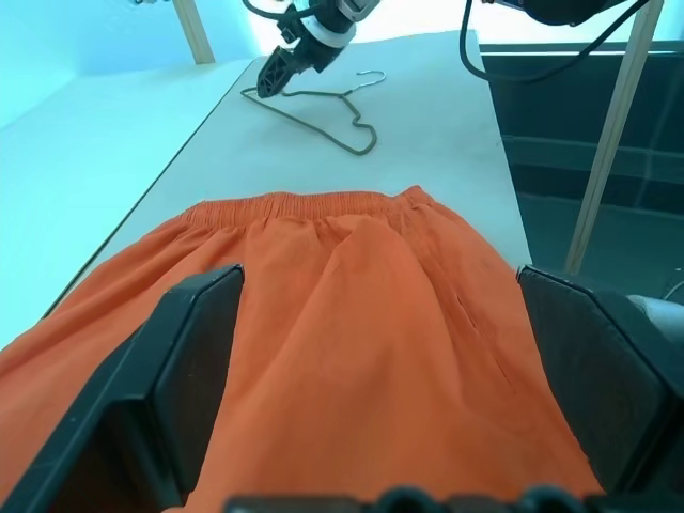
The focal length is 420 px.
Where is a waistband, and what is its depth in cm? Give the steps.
Location: (229, 213)
Opposite edges: (180, 216), (429, 194)
Size in pixels = sqrt((429 - 180)^2 + (216 - 194)^2) = 250 px
Physical size: about 22.9 cm
Distance = focal length * physical size / size in pixels = 420 * 22.9 / 250 = 38.5 cm
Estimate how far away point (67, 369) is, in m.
0.272
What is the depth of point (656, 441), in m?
0.062
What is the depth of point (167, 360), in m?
0.064
